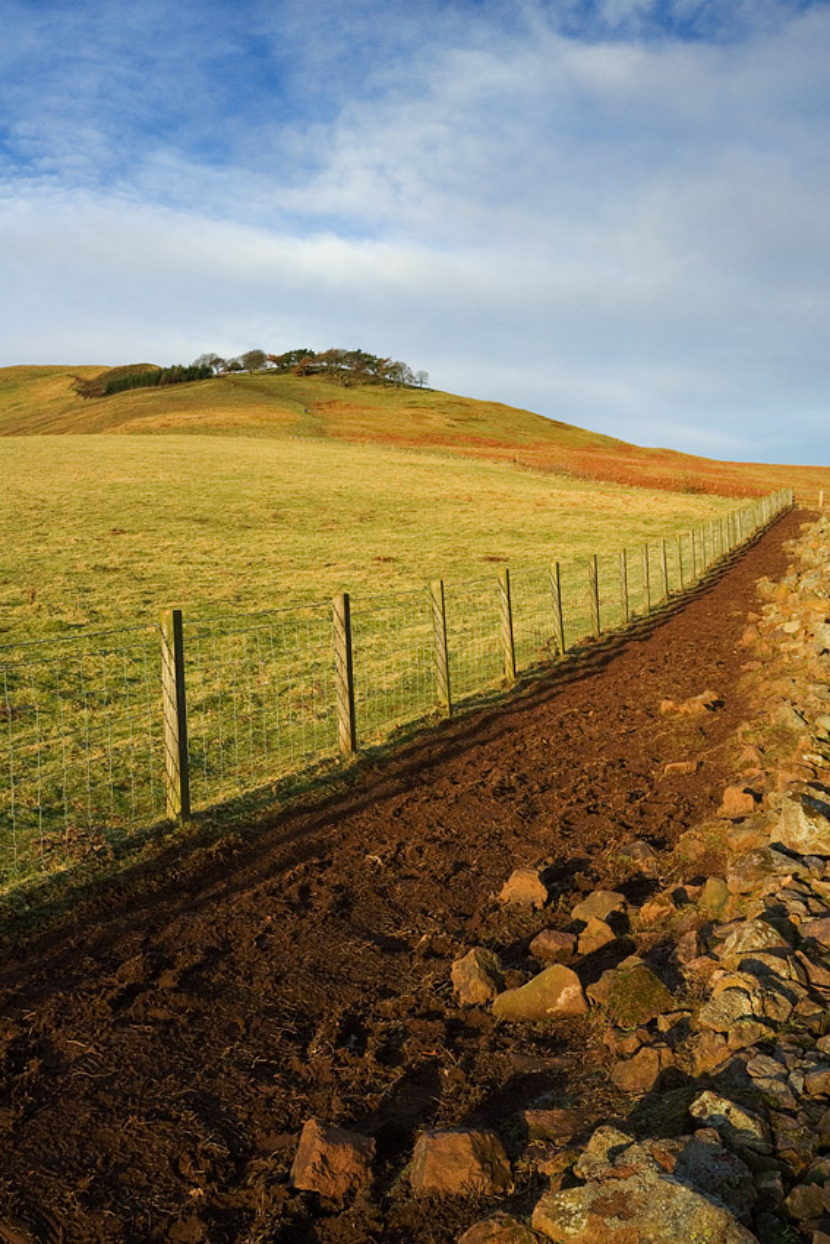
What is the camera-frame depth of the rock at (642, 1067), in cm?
430.1
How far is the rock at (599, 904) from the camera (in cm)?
622.3
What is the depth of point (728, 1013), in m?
4.434
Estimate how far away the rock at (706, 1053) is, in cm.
421.1
